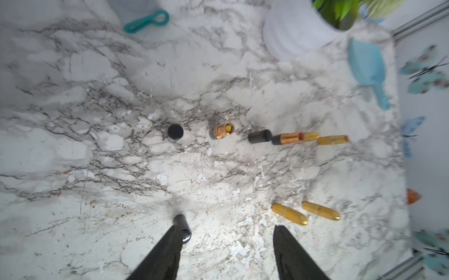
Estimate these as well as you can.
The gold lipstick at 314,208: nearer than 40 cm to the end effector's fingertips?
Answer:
yes
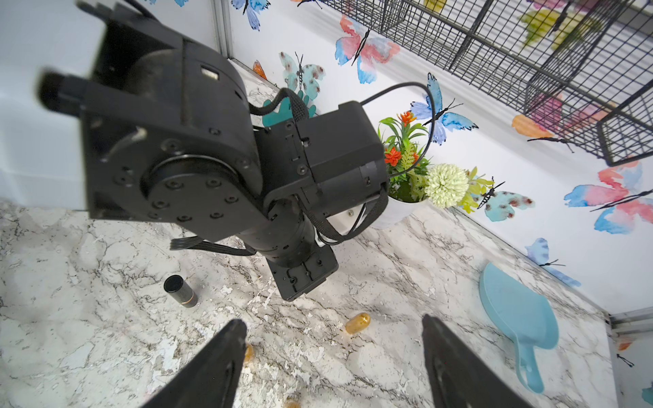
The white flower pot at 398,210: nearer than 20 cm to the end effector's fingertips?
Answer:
no
